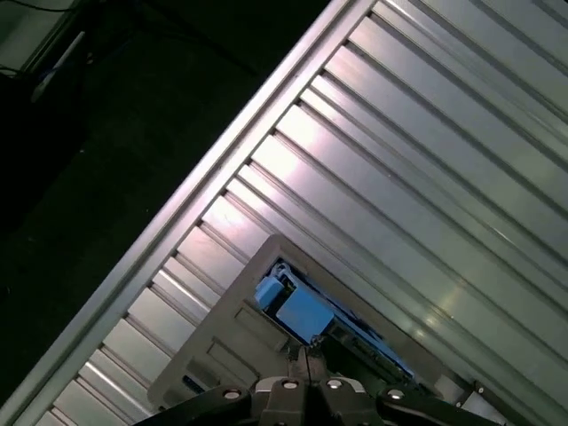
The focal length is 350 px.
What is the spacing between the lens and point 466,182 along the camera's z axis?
0.354m

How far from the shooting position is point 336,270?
0.351m

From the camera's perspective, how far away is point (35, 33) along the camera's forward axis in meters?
1.036

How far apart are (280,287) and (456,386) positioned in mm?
266

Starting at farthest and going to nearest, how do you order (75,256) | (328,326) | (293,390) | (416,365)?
(75,256)
(416,365)
(328,326)
(293,390)

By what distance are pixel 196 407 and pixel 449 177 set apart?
33.4 centimetres

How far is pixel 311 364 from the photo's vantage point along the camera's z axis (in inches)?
5.62

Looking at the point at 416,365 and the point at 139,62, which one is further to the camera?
the point at 139,62

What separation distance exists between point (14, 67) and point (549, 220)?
4.386ft

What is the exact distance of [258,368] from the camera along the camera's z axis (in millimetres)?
339

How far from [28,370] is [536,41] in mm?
1513

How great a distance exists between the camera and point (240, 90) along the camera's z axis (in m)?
1.158

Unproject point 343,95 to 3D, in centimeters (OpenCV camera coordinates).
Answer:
(6.1, -12.4, 35.8)

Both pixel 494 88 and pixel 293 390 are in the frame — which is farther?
pixel 494 88

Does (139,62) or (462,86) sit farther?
(139,62)

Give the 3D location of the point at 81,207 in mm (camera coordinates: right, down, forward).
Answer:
(-666, -32, 1144)

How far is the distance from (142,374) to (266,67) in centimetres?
105.1

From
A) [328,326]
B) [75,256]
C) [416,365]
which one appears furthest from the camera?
[75,256]

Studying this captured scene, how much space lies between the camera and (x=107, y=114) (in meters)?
1.156

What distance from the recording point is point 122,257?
35.0cm

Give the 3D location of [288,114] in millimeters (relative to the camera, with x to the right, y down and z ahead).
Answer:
(5, -105, 358)

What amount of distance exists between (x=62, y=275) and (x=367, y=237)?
1.142 meters

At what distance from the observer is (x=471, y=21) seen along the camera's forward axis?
357mm
